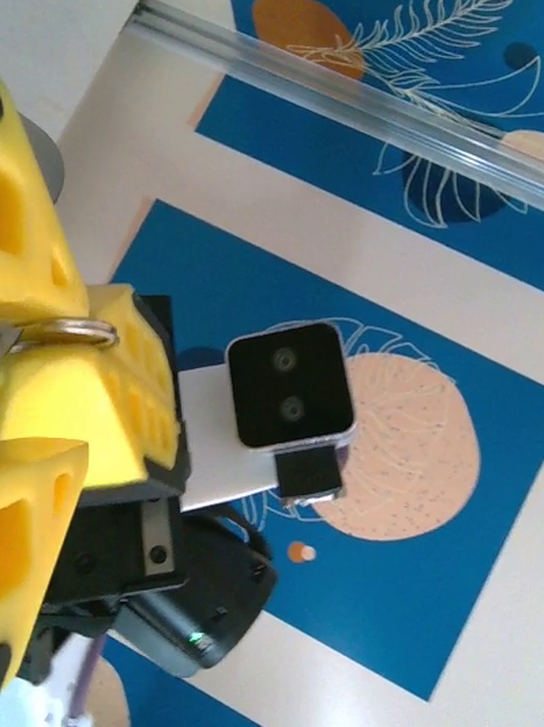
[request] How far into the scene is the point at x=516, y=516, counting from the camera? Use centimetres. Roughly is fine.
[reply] 67 cm
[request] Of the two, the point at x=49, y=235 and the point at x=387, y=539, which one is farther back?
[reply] The point at x=387, y=539
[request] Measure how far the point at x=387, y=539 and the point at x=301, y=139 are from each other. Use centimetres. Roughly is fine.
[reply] 55 cm
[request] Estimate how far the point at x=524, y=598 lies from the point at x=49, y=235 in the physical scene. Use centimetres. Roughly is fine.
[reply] 74 cm
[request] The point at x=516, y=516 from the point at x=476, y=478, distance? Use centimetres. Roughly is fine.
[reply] 7 cm
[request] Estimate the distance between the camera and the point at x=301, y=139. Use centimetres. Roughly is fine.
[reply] 75 cm
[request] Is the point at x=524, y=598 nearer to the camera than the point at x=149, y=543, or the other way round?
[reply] The point at x=149, y=543
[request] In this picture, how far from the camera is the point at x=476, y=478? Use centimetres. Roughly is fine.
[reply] 68 cm
